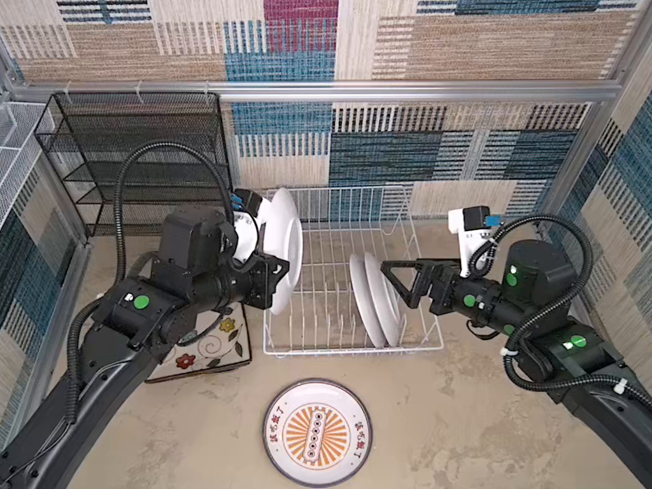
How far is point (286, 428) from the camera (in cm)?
89.4
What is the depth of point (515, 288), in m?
0.556
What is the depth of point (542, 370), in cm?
52.4
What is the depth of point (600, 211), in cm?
104.0
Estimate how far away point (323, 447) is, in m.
0.869
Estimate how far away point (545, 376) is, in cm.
52.6
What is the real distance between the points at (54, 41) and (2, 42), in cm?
9.7
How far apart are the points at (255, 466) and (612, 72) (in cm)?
101.4
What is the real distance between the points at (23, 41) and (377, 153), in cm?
74.0
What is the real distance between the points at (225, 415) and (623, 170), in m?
0.926
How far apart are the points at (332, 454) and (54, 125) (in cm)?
82.0
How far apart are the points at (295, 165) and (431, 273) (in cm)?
60.2
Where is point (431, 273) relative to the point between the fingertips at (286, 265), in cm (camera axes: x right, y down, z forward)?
18.7, 1.1, -9.0
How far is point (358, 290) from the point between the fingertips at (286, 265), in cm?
22.0
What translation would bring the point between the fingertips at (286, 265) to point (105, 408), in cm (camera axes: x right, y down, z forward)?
-16.5, 13.7, -25.3
